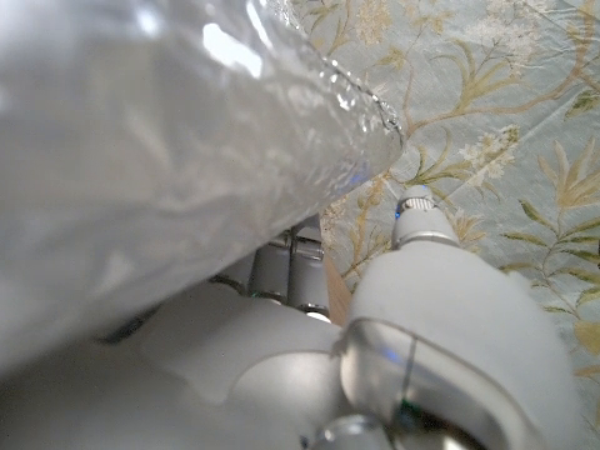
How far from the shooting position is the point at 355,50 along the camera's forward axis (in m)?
0.591

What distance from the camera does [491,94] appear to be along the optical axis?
0.479 meters

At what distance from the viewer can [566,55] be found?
44.5 centimetres

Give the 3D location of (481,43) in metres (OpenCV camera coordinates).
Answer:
(0.307, -0.284, 0.490)

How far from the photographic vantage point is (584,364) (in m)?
0.391

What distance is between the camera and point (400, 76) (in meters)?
0.544

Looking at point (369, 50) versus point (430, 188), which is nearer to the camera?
point (430, 188)

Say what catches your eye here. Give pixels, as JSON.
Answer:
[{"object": "foil", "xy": [99, 163]}]

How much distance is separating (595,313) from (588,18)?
40.2 cm

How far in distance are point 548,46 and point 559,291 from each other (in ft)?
1.146

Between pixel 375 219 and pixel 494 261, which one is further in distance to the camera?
pixel 375 219

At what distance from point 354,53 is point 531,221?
434mm

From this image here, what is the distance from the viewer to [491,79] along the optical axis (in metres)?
0.480

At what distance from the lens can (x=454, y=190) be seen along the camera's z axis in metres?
0.490

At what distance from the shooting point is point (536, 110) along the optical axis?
1.488ft

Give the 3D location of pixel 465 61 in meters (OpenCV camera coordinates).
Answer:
(0.285, -0.259, 0.498)

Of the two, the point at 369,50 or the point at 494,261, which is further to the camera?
the point at 369,50

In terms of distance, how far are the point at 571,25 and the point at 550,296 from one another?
382 millimetres
